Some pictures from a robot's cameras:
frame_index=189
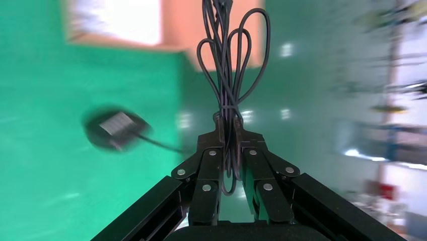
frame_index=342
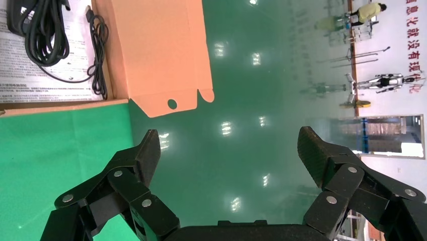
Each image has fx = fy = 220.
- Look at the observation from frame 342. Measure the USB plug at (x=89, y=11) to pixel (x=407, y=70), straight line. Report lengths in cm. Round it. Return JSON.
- {"estimate_cm": 475}
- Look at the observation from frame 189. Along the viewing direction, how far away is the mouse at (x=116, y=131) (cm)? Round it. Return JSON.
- {"estimate_cm": 38}
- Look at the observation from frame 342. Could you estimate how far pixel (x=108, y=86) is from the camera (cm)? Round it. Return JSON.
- {"estimate_cm": 43}
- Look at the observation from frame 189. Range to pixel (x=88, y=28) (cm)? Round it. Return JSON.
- {"estimate_cm": 35}
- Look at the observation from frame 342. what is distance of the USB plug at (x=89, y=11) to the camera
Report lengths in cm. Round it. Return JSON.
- {"estimate_cm": 41}
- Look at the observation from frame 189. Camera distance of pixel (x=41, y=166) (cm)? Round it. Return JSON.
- {"estimate_cm": 32}
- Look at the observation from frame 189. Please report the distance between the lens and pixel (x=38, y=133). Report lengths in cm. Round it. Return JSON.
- {"estimate_cm": 31}
